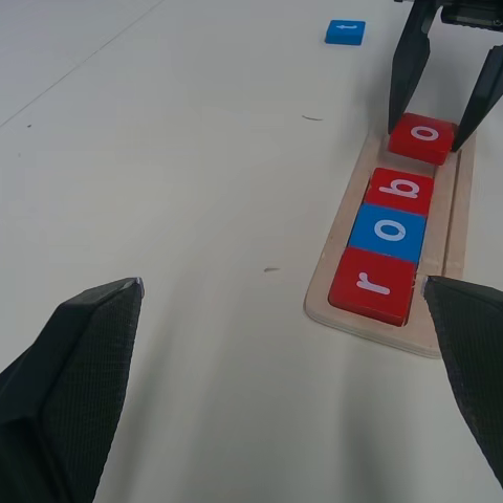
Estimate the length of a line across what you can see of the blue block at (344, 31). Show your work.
Real span ≈ 3.0 cm
Edge pixels: (326, 31), (364, 33)
Apparent span = sqrt((364 - 326)^2 + (33 - 31)^2) = 38 px
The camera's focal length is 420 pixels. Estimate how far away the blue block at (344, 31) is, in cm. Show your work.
Depth = focal length * real span / apparent span = 420 * 3.0 / 38 = 33.2 cm
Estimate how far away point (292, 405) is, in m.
0.150
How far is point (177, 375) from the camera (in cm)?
15.9
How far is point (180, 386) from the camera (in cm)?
15.6
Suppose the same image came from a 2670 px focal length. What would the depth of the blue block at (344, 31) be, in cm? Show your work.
Depth = focal length * real span / apparent span = 2670 * 3.0 / 38 = 210.8 cm
